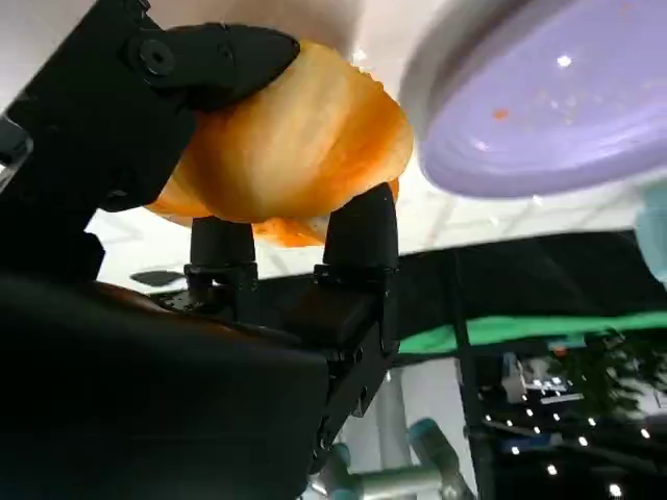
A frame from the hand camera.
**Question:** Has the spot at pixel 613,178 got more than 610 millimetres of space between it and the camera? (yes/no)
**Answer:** No.

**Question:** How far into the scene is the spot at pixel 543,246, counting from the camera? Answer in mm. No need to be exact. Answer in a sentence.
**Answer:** In this image, the depth of the spot at pixel 543,246 is roughly 745 millimetres.

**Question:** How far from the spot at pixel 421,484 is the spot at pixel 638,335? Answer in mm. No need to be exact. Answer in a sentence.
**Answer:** A string stretched from the spot at pixel 638,335 to the spot at pixel 421,484 would measure 3213 millimetres.

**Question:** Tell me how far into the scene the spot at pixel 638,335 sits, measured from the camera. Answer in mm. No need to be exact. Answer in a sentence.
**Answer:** Relative to the camera, the spot at pixel 638,335 sits at a depth of 3373 millimetres.

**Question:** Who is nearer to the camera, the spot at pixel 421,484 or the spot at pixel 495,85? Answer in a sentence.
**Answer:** Of the two, the spot at pixel 421,484 and the spot at pixel 495,85, the one nearest the camera is the spot at pixel 495,85.

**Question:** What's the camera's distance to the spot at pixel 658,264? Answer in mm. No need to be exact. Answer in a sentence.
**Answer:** The camera depth at the spot at pixel 658,264 is 355 millimetres.

